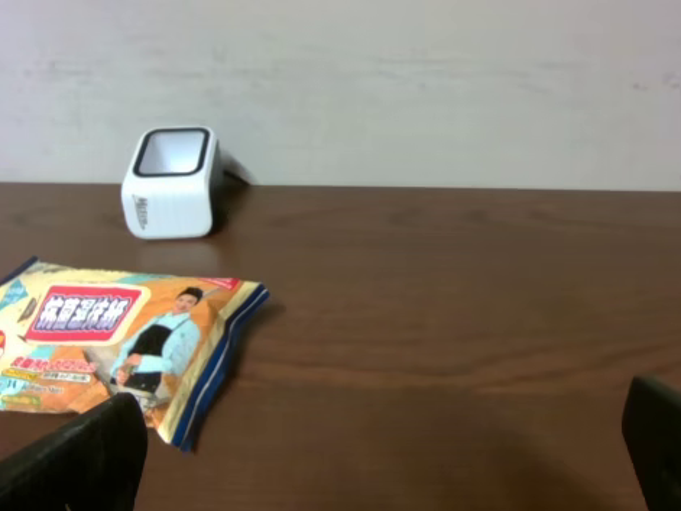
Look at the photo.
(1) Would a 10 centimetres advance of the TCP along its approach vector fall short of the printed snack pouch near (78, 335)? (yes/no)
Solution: yes
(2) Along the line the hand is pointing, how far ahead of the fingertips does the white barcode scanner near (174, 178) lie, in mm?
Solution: approx. 387 millimetres
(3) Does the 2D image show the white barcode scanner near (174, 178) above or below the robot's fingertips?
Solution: above
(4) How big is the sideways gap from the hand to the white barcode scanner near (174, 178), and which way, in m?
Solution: left 0.204 metres
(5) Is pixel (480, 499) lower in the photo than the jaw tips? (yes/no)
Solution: yes
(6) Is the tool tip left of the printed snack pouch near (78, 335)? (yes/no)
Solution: no
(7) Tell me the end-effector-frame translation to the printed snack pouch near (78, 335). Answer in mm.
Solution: left 197 millimetres, then down 103 millimetres, then forward 187 millimetres
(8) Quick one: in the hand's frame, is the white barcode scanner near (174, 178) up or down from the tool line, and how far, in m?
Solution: down 0.051 metres
